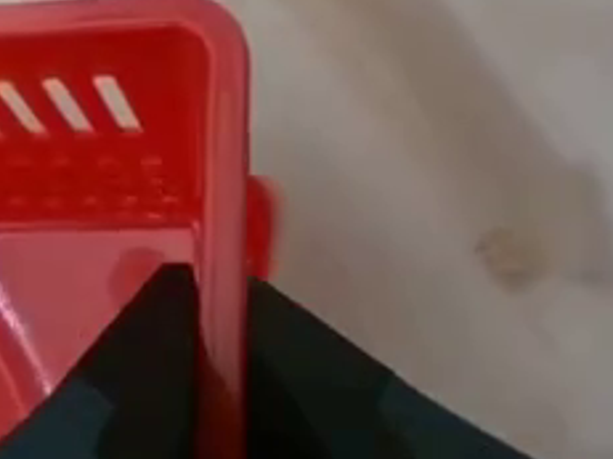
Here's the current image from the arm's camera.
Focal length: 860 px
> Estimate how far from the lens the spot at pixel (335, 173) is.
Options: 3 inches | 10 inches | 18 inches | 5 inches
10 inches
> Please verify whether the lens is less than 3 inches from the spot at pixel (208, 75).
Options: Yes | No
No
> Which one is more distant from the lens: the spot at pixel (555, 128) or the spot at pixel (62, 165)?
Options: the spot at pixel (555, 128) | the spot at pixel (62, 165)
the spot at pixel (555, 128)
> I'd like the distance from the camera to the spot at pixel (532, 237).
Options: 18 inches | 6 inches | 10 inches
10 inches
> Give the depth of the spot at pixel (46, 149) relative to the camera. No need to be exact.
5 inches.
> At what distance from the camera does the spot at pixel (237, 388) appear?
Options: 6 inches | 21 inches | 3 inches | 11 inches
3 inches
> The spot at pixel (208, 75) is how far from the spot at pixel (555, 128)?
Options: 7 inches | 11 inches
7 inches
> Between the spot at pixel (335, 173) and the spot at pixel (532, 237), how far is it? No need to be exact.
2 inches.
